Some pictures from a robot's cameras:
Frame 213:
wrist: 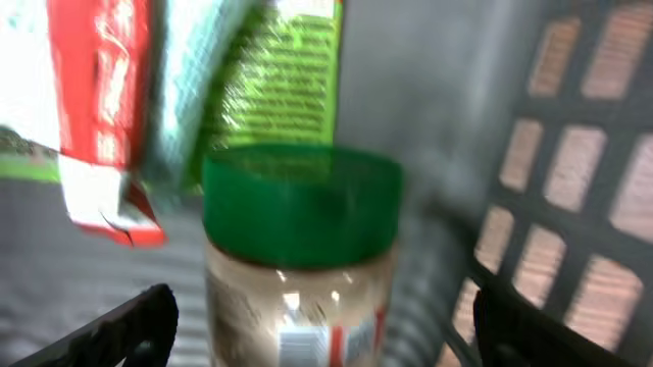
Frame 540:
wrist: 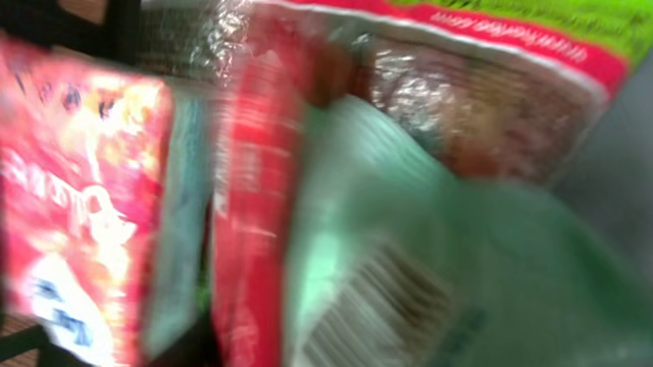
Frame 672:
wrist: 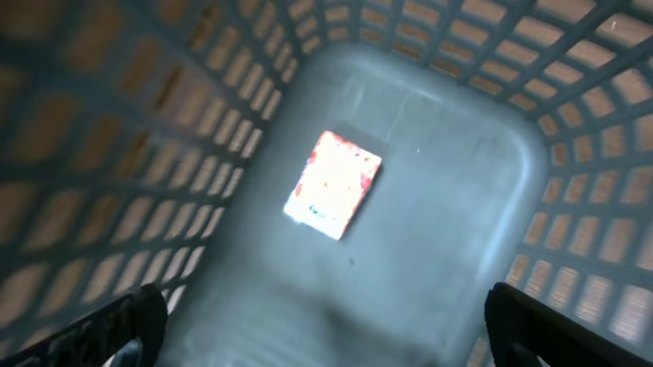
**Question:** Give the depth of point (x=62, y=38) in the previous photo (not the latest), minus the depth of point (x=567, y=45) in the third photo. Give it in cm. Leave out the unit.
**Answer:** -9.4

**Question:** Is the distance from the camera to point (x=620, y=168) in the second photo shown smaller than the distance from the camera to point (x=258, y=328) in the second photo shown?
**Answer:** no

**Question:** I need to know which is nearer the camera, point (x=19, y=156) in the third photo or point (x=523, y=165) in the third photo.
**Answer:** point (x=19, y=156) in the third photo

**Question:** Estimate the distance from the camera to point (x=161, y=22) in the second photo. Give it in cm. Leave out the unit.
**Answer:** 9.3

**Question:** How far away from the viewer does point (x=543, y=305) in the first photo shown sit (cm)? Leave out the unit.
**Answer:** 11.3

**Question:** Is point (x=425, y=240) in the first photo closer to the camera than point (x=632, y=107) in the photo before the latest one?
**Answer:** no

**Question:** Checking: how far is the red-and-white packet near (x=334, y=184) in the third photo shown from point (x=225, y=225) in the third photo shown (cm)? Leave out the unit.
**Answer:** 10.9

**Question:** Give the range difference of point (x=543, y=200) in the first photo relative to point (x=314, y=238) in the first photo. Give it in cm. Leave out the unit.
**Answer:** 3.2

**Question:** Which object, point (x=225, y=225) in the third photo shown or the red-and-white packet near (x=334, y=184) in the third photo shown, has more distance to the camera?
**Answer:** point (x=225, y=225) in the third photo shown

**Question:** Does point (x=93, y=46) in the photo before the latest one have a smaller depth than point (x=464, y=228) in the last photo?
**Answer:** yes

